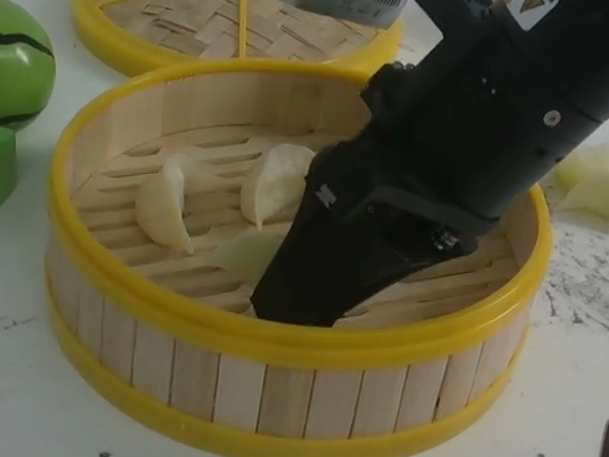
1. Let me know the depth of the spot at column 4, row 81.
~54.8 cm.
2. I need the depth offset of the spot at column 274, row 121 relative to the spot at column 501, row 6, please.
~19.9 cm.
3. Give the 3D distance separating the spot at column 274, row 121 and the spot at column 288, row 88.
~1.9 cm.
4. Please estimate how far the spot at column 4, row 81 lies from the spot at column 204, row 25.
~15.9 cm.
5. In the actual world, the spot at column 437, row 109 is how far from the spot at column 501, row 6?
~4.1 cm.
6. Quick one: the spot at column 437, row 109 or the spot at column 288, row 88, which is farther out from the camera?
The spot at column 288, row 88.
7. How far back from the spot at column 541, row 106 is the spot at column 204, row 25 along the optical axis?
~28.9 cm.
